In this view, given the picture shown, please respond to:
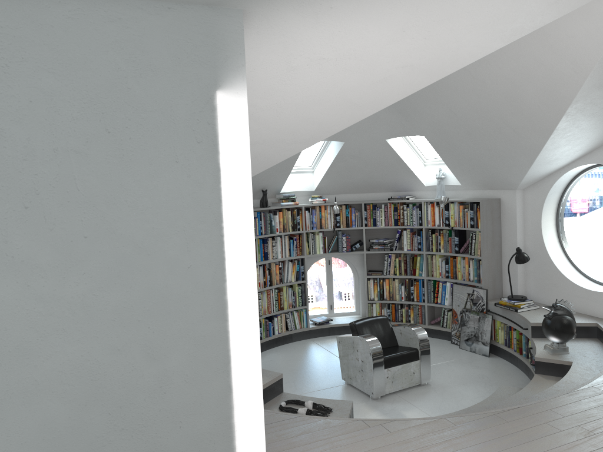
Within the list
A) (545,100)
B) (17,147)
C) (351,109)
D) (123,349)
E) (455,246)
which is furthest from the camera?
(455,246)

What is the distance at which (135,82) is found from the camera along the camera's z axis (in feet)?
7.94

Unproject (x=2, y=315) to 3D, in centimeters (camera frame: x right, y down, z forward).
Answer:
(-128, 45, 224)

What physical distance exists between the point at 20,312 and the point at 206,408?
0.99 meters

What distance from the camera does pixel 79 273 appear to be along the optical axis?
2.35m

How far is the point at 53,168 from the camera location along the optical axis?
7.53 ft

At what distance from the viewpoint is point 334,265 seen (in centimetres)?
3493

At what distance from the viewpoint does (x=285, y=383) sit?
627cm

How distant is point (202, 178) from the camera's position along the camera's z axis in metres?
2.56

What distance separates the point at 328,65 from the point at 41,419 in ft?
7.99

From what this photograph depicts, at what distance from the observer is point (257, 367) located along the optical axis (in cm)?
271

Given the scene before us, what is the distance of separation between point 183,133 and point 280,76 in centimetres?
96

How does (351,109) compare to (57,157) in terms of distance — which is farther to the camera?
(351,109)

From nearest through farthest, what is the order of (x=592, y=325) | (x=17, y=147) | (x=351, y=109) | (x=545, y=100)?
(x=17, y=147) → (x=351, y=109) → (x=545, y=100) → (x=592, y=325)

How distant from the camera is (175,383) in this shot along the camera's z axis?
254cm

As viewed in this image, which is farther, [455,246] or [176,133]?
[455,246]

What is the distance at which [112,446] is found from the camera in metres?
2.44

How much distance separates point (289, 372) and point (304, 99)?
13.7 ft

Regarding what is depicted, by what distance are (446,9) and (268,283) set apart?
17.4 feet

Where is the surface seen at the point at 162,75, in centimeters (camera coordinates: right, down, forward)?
(-66, -64, 247)

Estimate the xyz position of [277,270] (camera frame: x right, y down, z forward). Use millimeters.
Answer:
(-360, 885, 7683)

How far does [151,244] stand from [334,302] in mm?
33097
